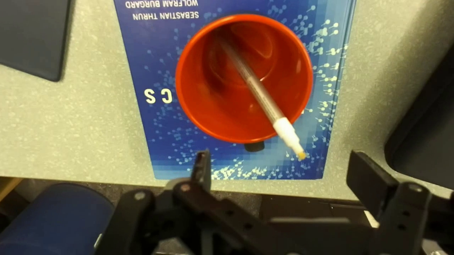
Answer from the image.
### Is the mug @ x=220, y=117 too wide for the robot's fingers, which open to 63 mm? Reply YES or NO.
YES.

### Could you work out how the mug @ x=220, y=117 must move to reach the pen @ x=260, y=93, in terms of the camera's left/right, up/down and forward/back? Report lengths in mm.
right: 30, up: 16, back: 22

